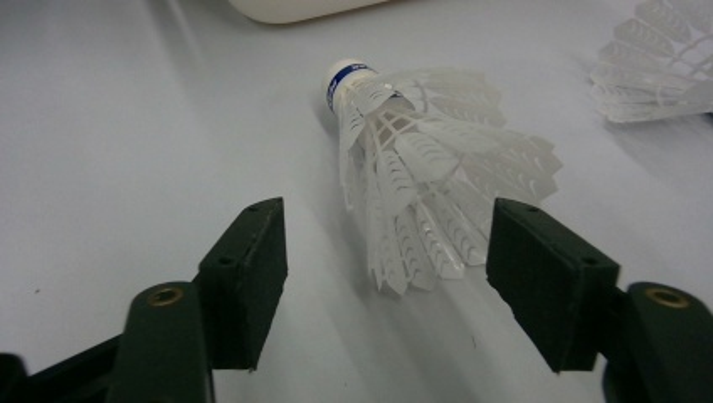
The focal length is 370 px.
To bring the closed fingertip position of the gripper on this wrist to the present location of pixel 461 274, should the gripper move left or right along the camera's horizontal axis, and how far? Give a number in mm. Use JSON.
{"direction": "right", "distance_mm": 30}

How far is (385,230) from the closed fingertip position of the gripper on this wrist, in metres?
0.013

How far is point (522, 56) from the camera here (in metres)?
0.210

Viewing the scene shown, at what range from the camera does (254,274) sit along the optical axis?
7.1cm

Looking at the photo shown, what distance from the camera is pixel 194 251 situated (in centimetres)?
13.3

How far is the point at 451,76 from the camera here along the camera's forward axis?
12.5cm

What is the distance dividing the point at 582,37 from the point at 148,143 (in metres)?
0.251

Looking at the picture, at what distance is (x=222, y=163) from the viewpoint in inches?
6.14

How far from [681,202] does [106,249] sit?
0.233 meters

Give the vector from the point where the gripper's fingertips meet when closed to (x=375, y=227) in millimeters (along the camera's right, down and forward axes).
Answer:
(-2, 2, 12)

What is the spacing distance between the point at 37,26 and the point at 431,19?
0.225 metres

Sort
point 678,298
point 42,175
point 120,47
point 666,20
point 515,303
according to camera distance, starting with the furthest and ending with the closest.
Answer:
1. point 120,47
2. point 666,20
3. point 42,175
4. point 515,303
5. point 678,298

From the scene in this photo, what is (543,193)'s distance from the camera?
14.6cm

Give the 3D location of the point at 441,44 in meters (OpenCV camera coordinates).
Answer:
(0.050, -0.092, 0.213)

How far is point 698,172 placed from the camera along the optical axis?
6.58 inches

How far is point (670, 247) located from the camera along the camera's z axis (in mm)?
144

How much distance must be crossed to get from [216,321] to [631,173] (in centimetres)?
18.3

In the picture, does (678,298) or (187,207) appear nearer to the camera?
(678,298)

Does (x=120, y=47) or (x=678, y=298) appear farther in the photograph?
(x=120, y=47)

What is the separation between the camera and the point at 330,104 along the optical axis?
0.537 feet

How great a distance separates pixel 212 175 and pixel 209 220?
0.022 m

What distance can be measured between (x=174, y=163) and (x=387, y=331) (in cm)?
11.1

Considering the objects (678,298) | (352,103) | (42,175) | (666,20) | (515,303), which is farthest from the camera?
(666,20)

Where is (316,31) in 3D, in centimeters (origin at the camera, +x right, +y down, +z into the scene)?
(-2.3, -10.0, 21.3)

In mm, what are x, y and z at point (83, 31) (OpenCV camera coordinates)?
(-152, -95, 202)

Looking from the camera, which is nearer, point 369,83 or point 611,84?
point 369,83

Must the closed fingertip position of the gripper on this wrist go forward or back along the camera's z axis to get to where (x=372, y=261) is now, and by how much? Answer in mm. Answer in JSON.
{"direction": "forward", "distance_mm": 19}
